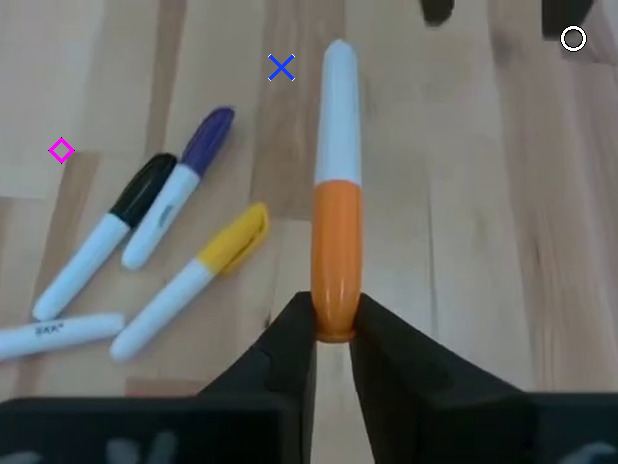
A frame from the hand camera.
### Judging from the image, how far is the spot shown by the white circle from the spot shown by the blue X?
7.2 inches

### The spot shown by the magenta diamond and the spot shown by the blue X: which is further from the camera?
the spot shown by the blue X

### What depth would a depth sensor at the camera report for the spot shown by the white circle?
10.3 inches

